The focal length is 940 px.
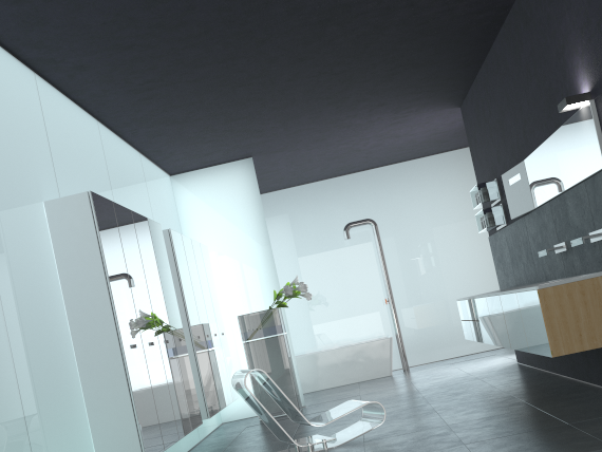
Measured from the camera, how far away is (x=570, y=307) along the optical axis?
7.19 m

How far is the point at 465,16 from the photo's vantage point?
9.40 meters

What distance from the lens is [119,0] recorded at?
700cm

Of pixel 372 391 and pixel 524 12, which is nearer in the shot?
pixel 524 12

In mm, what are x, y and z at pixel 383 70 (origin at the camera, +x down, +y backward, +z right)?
(-1743, -10750, 927)

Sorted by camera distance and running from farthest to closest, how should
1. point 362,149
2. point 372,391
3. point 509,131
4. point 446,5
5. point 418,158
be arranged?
point 418,158 > point 362,149 > point 372,391 > point 509,131 > point 446,5

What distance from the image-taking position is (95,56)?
26.5 feet

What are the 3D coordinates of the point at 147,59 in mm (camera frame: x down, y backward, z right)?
(-1486, -8488, -1380)

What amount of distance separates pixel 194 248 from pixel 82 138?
10.7ft

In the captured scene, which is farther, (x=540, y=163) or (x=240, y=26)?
(x=540, y=163)

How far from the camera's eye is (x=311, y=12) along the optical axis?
8236 millimetres

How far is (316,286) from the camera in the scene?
692 inches

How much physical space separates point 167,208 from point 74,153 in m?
4.40

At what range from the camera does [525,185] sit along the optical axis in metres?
10.3

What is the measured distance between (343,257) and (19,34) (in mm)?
11019

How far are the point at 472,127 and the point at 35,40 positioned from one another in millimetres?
7289

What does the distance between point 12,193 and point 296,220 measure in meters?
11.1

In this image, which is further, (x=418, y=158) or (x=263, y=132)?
(x=418, y=158)

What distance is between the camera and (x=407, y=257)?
1755cm

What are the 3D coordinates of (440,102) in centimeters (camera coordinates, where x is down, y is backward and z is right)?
(-169, -1324, 193)

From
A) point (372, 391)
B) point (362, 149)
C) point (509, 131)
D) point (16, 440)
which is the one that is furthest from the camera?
point (362, 149)

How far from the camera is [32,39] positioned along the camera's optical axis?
24.2ft

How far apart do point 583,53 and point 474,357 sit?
9.70 metres
